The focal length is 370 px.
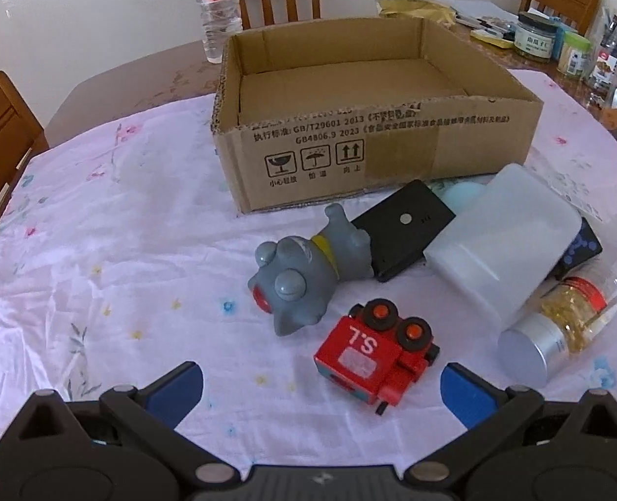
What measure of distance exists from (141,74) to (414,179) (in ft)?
1.718

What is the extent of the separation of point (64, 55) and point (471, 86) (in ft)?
4.547

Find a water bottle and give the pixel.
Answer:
[216,4]

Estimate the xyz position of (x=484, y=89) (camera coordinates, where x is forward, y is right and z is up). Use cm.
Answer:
(30.8, 17.2, 16.4)

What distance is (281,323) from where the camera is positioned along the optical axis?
19.8 cm

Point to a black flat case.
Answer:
(405, 229)

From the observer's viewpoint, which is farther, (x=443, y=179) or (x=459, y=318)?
(x=443, y=179)

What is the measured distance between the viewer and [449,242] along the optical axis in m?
0.193

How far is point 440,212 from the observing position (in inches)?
9.06

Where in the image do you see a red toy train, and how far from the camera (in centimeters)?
(376,357), 17.1 centimeters

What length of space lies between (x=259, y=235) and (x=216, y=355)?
0.308ft

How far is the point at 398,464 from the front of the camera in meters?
0.158

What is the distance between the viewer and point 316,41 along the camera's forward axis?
15.61 inches

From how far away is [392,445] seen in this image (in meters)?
0.165

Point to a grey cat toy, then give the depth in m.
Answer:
(307, 269), 0.196 m

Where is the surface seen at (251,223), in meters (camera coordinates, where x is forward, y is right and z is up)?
(0.271, -0.042, 0.021)

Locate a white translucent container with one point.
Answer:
[508,249]

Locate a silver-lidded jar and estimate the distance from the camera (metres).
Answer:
(562, 337), 0.150 metres

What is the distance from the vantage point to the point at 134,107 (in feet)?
1.446

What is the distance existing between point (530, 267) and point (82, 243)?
0.334 metres

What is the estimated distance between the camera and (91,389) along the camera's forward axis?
0.193 meters

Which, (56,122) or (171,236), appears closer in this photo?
(171,236)

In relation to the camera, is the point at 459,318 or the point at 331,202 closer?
the point at 459,318
